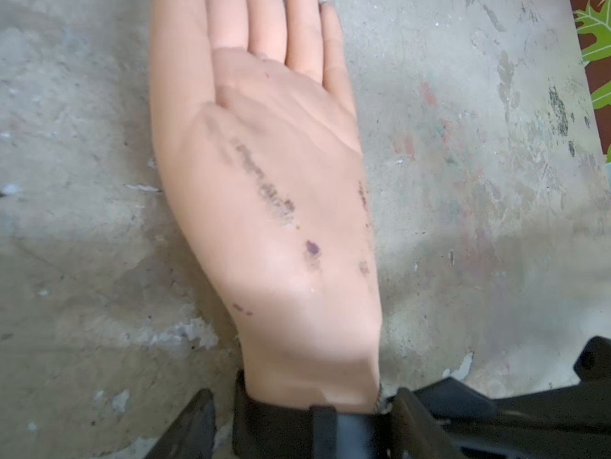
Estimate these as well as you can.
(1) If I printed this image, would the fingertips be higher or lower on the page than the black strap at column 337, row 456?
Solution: higher
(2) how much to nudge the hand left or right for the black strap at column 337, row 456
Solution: right 0.3 inches
